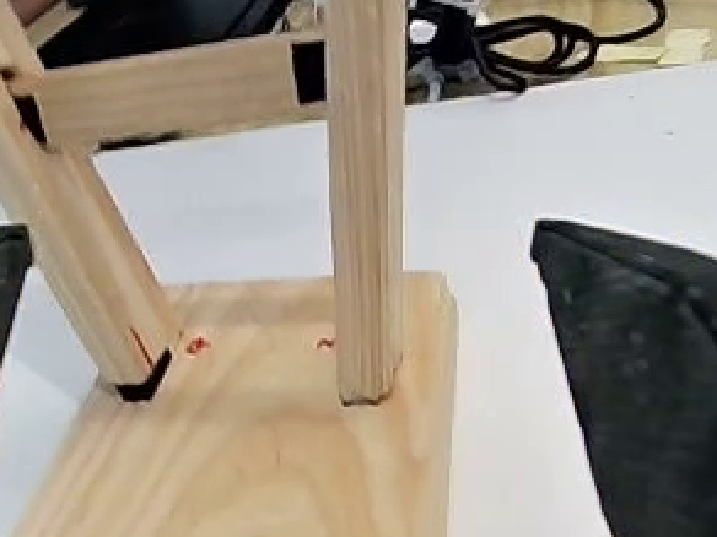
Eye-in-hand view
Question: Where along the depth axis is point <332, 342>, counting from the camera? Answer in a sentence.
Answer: The picture puts point <332, 342> at a depth of 28 centimeters.

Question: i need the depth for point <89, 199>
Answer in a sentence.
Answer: From where the picture was taken, point <89, 199> is about 25 centimeters away.

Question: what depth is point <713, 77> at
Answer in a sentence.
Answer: Looking through the camera, point <713, 77> is about 42 centimeters away.

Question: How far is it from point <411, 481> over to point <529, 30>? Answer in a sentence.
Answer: Measured in 3D, the distance from point <411, 481> to point <529, 30> is 35 centimeters.

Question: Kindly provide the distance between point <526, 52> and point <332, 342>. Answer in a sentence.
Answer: Measured point to point, point <526, 52> and point <332, 342> are 30 centimeters apart.

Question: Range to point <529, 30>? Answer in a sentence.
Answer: In camera coordinates, point <529, 30> has a depth of 49 centimeters.

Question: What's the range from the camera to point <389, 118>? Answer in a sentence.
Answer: The camera is separated from point <389, 118> by 21 centimeters.

